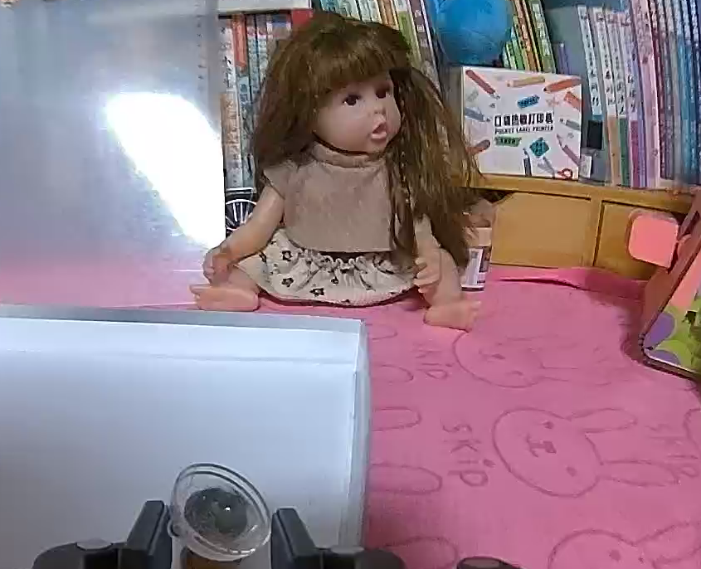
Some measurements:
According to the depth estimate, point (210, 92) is 0.504 m from the camera.
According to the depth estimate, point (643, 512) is 0.269 m from the camera.
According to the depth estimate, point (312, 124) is 0.448 m from the camera.
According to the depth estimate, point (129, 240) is 0.488 m from the camera.
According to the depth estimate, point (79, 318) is 0.376 m from the camera.
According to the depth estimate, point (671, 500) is 0.278 m from the camera.
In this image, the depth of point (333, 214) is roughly 0.482 m.
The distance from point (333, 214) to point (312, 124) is 0.073 m.
